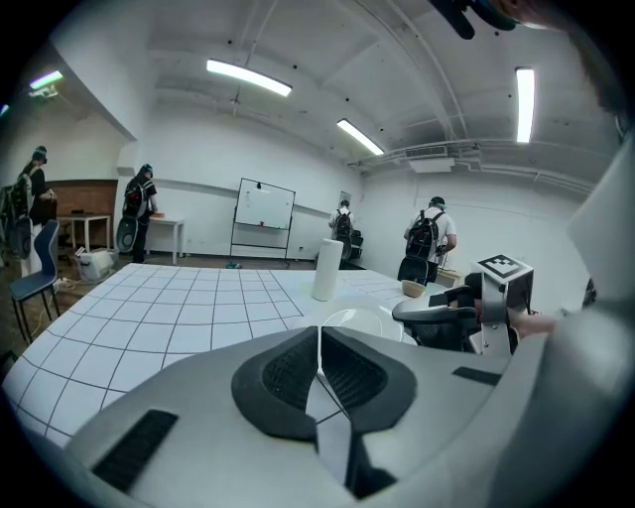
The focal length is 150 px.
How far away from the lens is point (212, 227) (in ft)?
8.985

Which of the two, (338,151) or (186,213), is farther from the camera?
(338,151)

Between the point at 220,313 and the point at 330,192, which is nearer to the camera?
the point at 220,313

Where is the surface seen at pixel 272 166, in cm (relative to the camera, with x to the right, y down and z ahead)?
(-106.0, -199.2, 303.5)

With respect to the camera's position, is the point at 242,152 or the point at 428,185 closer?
the point at 242,152

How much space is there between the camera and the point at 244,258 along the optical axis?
3.218 metres

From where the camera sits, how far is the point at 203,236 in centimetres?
268.1

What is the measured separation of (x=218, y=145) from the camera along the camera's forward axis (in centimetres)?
231.5

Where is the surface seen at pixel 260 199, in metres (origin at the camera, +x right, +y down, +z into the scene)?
(-1.240, -1.143, 2.948)

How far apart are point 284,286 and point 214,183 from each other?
3.237 meters

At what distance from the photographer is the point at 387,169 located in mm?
3909

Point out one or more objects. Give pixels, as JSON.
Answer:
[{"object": "plate", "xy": [363, 319]}]

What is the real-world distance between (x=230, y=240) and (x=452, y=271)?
4482 millimetres

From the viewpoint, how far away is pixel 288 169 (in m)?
3.248

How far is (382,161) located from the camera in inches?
132.54

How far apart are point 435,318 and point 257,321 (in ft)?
0.962

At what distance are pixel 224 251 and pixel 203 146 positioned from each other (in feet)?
7.419

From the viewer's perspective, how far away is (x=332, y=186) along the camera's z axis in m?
4.024
